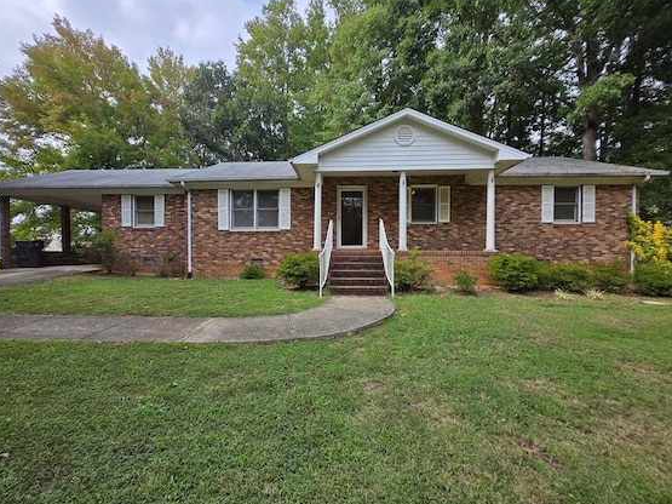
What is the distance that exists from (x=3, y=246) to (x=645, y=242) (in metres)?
22.3

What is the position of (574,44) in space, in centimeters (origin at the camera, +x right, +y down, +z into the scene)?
(972, -847, 1333)

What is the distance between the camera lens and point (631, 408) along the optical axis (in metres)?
2.79

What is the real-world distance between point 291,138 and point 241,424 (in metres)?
22.4

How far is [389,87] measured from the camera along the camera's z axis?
51.1 feet

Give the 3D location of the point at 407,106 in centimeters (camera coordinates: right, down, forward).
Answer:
(349, -720, 1573)

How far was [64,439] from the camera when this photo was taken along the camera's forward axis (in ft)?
6.86

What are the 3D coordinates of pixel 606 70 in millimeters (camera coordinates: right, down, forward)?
(11602, -7775, 14077)

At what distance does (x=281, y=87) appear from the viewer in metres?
23.3

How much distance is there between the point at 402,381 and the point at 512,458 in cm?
115

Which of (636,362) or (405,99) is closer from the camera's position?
(636,362)

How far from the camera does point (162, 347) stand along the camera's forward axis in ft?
12.3

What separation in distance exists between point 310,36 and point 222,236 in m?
19.5

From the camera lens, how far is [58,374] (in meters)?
2.99

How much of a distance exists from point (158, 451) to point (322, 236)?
8853mm

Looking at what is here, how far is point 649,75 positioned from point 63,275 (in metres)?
24.6

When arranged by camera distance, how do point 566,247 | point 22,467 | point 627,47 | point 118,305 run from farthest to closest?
point 627,47 > point 566,247 > point 118,305 > point 22,467

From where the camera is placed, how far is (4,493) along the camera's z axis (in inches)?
64.6

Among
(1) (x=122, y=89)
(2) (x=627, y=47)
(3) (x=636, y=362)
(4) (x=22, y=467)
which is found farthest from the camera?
(1) (x=122, y=89)

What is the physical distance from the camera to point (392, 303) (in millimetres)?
6401

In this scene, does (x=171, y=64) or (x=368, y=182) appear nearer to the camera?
(x=368, y=182)

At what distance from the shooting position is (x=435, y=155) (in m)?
9.28

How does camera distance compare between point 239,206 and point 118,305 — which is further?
point 239,206
